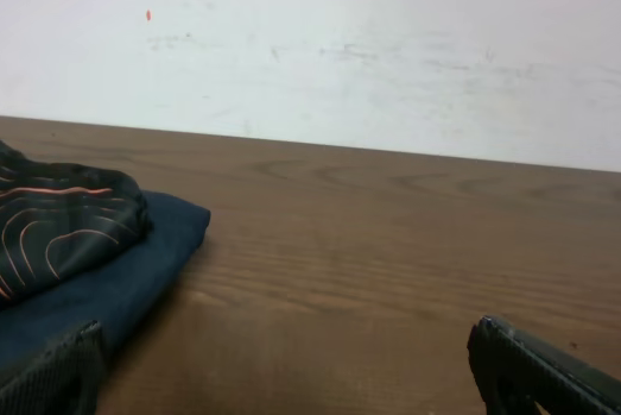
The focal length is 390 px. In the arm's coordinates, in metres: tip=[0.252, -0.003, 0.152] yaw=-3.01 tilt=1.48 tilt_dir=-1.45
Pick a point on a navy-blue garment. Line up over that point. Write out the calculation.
Navy-blue garment: pixel (109, 295)
Going straight down, the gripper lands: below the image
Gap right in the image ≈ -0.095 m
Gap up in the image ≈ 0.102 m
Image right, in the arm's axes = (cos(yaw), sin(yaw)) = (cos(-3.01), sin(-3.01)) = (-0.991, -0.131)
Image up, in the arm's axes = (-sin(yaw), cos(yaw)) = (0.131, -0.991)
Move = gap right * image right + gap up * image up = -0.095 * (-0.991, -0.131) + 0.102 * (0.131, -0.991) = (0.108, -0.089) m
New position = tip + move = (0.252, -0.003) + (0.108, -0.089) = (0.360, -0.092) m
Distance to move = sqrt(0.108^2 + (-0.089)^2) = 0.140 m
Lined up to begin with (within 0.02 m)? 0.140 >= 0.02, so no
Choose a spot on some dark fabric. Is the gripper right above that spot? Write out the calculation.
Dark fabric: pixel (19, 220)
Going straight down, the gripper lands: below the image
Gap right in the image ≈ -0.152 m
Gap up in the image ≈ 0.123 m
Image right, in the arm's axes = (cos(yaw), sin(yaw)) = (cos(-3.01), sin(-3.01)) = (-0.991, -0.131)
Image up, in the arm's axes = (-sin(yaw), cos(yaw)) = (0.131, -0.991)
Move = gap right * image right + gap up * image up = -0.152 * (-0.991, -0.131) + 0.123 * (0.131, -0.991) = (0.167, -0.102) m
New position = tip + move = (0.252, -0.003) + (0.167, -0.102) = (0.419, -0.105) m
Distance to move = sqrt(0.167^2 + (-0.102)^2) = 0.196 m
Lined up (within 0.02 m)? 0.196 >= 0.02, so no
